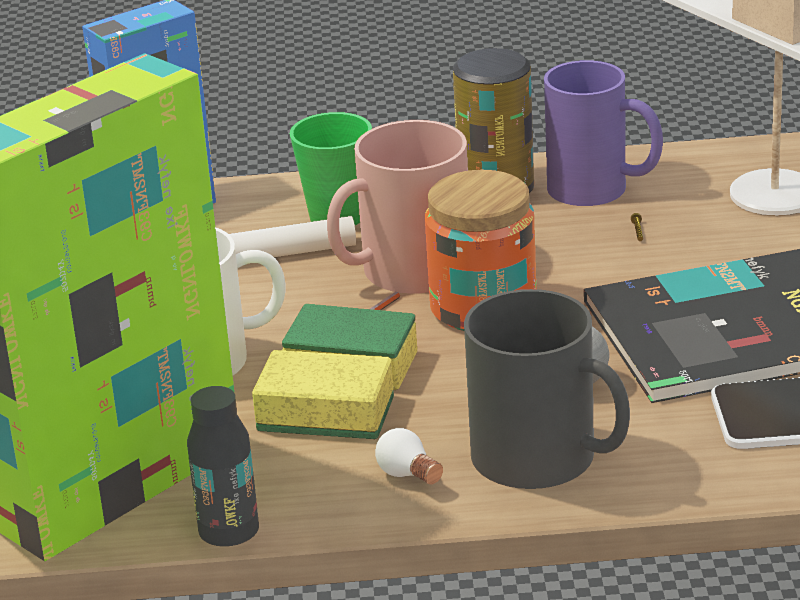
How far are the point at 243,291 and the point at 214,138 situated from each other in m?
1.663

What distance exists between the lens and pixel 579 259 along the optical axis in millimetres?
1820

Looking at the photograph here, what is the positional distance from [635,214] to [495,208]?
218mm

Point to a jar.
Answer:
[477, 241]

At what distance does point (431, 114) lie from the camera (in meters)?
3.473

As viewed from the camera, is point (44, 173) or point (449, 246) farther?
point (449, 246)

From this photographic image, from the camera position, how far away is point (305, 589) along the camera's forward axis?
2.456 meters

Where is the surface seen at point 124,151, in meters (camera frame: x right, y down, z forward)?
(-0.179, -0.097, 1.437)

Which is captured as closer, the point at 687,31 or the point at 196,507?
the point at 196,507

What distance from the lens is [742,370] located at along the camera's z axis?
1639mm

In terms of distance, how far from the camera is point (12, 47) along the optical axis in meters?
3.794

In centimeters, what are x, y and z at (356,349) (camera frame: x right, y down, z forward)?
(-3.3, 3.7, 165.5)

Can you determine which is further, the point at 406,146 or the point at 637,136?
the point at 637,136

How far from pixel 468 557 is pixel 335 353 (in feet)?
0.741

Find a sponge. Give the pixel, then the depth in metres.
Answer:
(355, 334), 1.672 metres

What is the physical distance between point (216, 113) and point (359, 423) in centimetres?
197.2

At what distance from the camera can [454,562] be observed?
1.511 m

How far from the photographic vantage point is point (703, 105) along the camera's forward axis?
3.444 metres

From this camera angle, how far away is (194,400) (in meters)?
1.473
